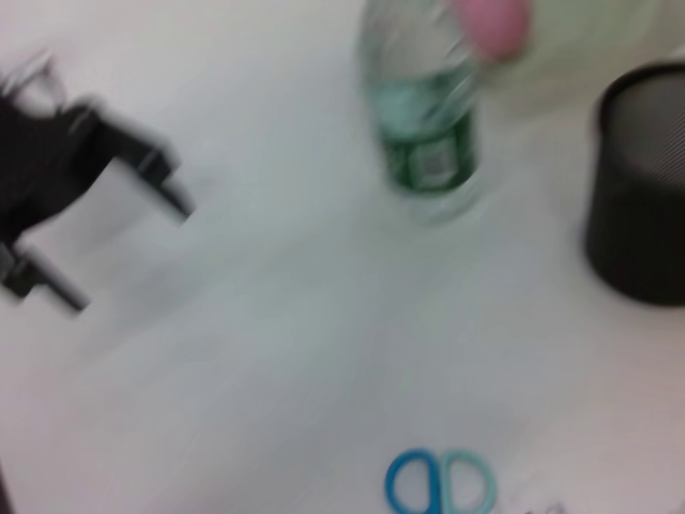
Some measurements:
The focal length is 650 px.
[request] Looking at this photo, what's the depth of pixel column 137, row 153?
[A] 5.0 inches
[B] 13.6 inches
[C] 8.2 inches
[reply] B
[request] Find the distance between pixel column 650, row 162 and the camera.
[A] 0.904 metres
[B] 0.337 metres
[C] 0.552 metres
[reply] B
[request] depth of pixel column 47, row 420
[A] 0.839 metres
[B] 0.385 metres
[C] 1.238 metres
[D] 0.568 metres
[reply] B
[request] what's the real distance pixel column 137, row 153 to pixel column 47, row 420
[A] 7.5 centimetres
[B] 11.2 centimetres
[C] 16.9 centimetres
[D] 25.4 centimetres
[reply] C
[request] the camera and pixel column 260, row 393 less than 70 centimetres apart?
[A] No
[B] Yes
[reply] B
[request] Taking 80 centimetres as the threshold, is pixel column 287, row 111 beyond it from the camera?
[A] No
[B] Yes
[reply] A
